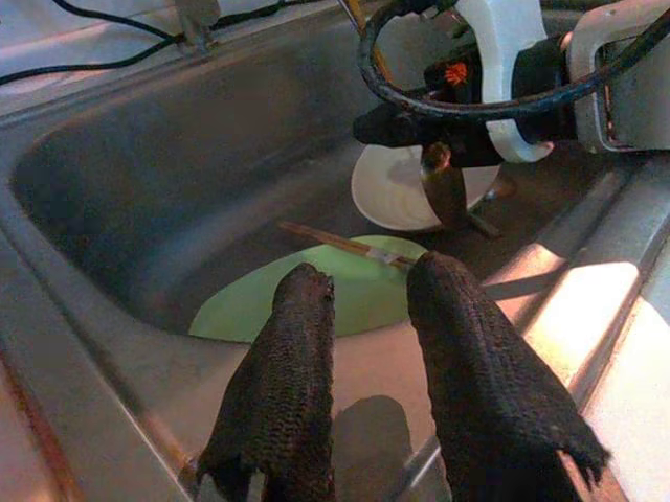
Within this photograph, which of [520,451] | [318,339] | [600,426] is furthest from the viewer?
[600,426]

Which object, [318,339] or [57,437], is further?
[57,437]

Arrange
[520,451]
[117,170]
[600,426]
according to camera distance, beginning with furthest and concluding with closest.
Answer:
[117,170], [600,426], [520,451]

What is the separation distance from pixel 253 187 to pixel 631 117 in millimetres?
380

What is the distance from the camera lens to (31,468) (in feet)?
0.372

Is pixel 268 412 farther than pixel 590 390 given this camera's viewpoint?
No

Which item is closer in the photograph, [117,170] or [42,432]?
[42,432]

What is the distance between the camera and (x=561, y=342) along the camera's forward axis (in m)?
0.122

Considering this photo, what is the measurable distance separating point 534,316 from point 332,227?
33.9 cm

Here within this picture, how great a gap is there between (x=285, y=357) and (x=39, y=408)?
102 millimetres

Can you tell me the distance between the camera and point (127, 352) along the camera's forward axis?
0.453 ft

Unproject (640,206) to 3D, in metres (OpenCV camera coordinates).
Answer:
(0.119, -0.018, 0.164)

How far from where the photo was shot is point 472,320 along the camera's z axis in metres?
0.072

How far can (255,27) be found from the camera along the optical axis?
0.493m

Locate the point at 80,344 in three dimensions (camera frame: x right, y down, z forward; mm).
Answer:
(-87, 31, 142)

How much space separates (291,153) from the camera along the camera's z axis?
512 millimetres

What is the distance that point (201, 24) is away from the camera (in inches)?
15.84

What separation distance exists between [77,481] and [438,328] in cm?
10.0

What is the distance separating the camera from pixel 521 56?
184mm

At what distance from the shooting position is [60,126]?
32.6 centimetres

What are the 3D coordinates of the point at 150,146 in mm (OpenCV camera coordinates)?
(-172, -97, 386)

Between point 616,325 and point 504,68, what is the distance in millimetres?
118

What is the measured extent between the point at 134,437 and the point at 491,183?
14.26 inches
